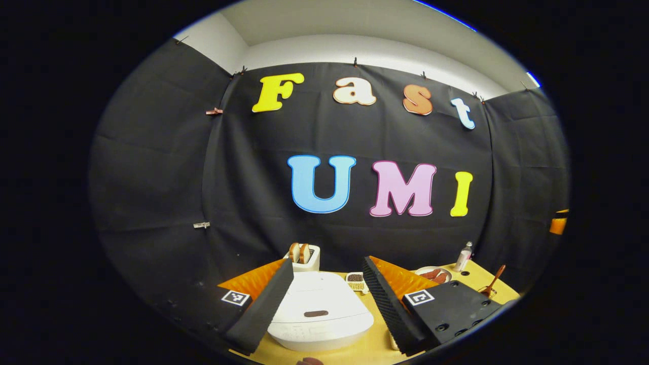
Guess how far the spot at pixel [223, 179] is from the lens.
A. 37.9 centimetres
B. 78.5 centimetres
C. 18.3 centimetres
B
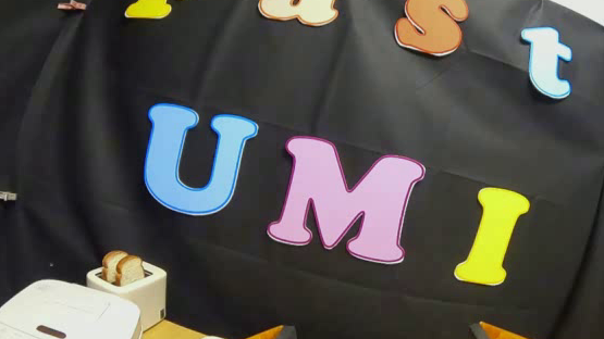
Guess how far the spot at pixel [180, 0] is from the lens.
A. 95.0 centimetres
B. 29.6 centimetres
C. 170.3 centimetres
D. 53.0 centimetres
A
